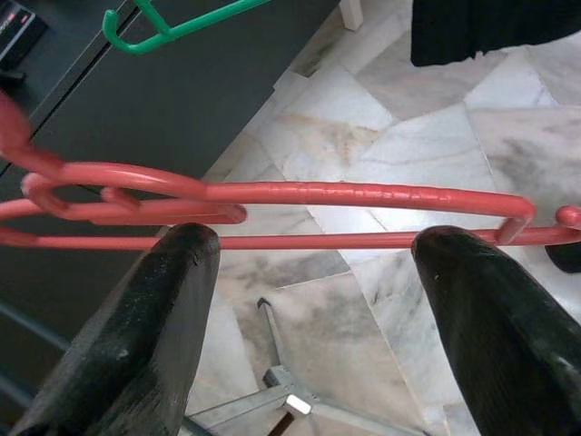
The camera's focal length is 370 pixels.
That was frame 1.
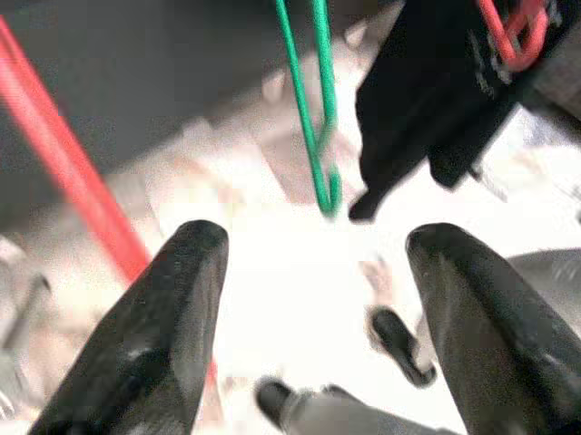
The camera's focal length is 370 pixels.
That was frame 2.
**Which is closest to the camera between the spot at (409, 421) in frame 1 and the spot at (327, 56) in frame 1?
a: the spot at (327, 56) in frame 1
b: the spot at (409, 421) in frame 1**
b

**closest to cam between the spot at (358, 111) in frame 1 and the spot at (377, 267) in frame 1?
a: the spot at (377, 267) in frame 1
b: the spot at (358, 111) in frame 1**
a

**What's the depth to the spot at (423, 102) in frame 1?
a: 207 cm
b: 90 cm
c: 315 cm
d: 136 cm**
b

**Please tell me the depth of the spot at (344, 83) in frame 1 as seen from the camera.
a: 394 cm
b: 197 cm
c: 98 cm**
c

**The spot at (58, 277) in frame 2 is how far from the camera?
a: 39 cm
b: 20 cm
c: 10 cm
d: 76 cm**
d

